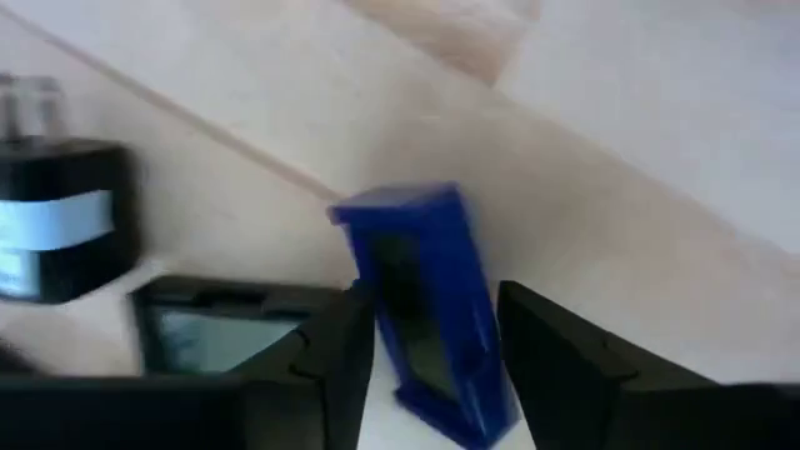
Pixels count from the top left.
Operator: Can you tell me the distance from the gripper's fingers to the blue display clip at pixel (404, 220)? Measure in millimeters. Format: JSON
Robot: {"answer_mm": 30}
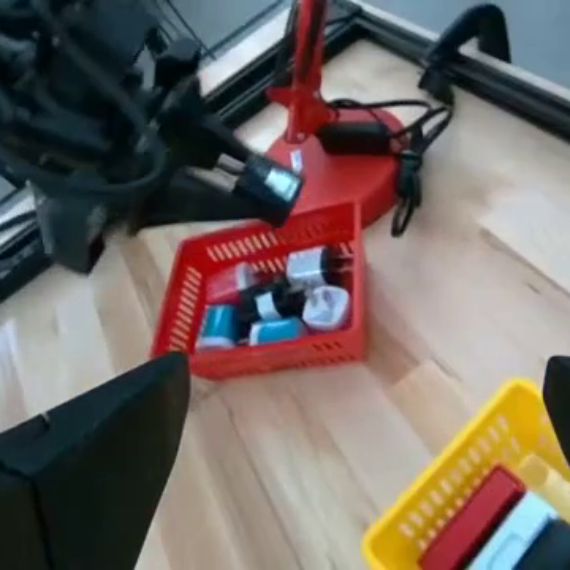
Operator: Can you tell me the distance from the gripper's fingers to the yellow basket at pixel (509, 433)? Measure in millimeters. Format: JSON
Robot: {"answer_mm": 176}
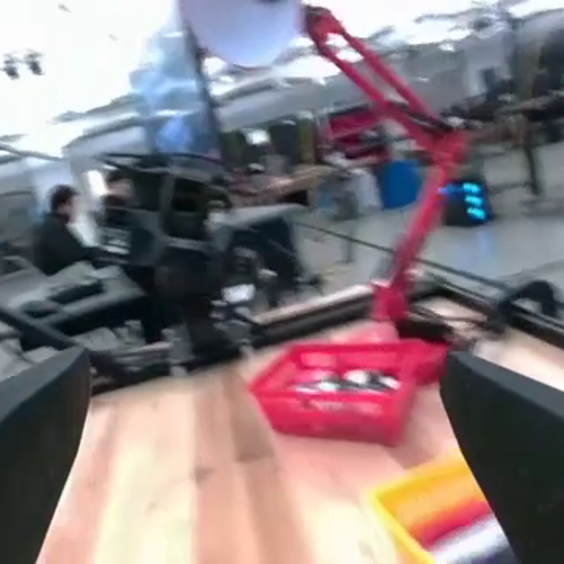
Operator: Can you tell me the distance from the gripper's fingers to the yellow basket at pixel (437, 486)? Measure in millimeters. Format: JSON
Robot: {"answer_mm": 264}
